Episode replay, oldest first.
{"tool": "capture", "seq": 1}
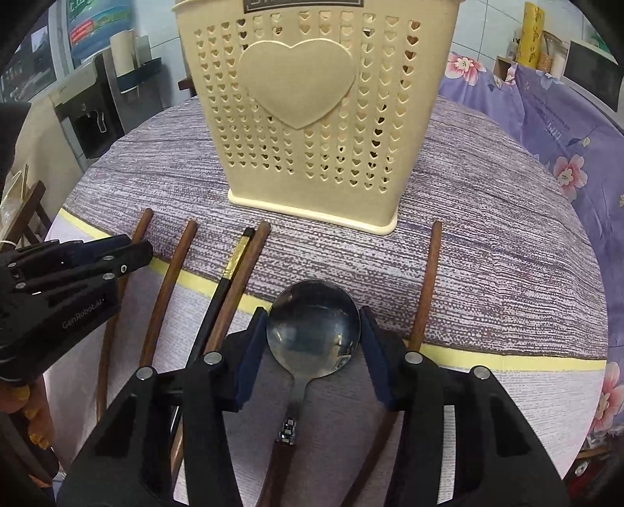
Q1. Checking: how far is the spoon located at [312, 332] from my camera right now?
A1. 10.5 cm

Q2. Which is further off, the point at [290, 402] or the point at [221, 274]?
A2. The point at [221, 274]

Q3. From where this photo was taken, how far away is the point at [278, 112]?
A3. 11.0 cm

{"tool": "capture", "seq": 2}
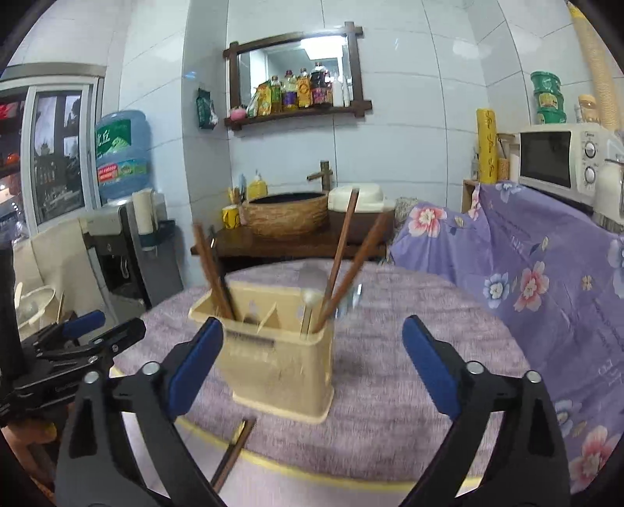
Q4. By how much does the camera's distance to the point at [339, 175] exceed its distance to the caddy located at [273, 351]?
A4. 98.8 cm

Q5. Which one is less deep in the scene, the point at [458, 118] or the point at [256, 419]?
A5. The point at [256, 419]

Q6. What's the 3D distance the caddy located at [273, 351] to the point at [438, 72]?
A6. 141.7 cm

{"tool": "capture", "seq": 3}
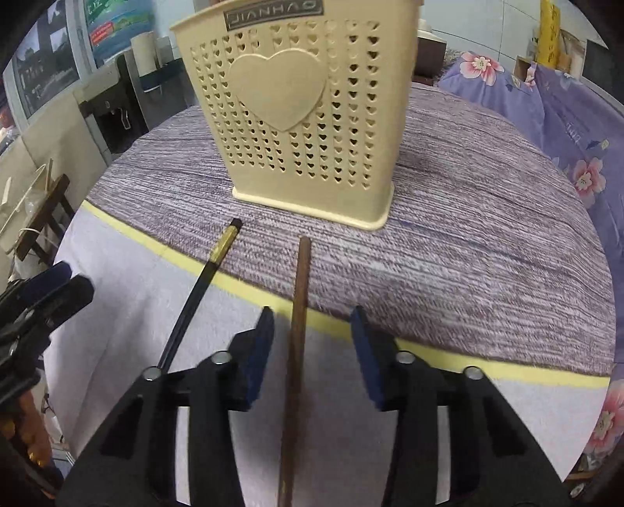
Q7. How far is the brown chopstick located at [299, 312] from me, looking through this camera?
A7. 13.7 cm

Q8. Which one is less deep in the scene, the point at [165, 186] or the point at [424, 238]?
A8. The point at [424, 238]

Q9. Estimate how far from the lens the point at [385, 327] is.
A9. 12.7 cm

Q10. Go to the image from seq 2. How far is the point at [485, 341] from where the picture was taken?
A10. 30.9 cm

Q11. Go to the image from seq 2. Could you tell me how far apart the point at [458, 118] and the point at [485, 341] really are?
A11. 116.7 cm

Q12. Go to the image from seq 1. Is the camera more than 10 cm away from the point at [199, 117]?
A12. Yes

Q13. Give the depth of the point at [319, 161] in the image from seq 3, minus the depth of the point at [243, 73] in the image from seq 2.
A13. -91.2 cm

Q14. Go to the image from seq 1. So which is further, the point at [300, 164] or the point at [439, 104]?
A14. The point at [439, 104]

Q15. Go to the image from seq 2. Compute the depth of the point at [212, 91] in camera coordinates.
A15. 97.2 cm

